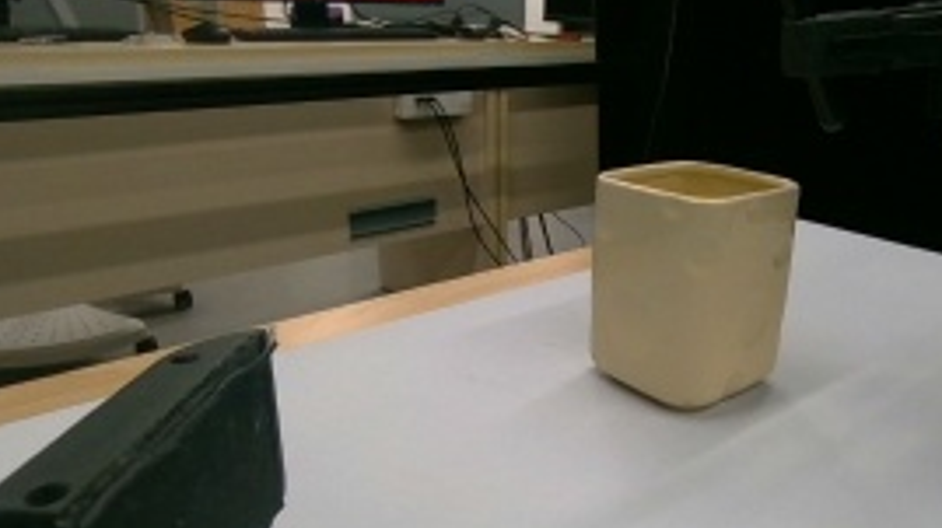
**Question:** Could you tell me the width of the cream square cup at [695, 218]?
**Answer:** Approximately 97 mm

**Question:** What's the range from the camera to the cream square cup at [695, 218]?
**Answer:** Approximately 339 mm

